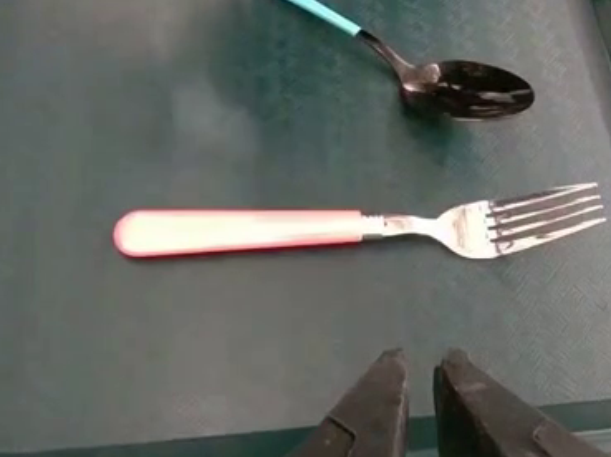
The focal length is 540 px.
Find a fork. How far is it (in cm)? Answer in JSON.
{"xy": [489, 227], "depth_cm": 24.1}
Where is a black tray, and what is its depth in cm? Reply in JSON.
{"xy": [65, 365], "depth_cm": 19.8}
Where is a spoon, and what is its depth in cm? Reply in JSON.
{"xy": [462, 90], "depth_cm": 25.2}
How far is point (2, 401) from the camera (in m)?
0.191
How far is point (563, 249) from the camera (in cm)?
24.2
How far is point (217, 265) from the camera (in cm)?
22.0
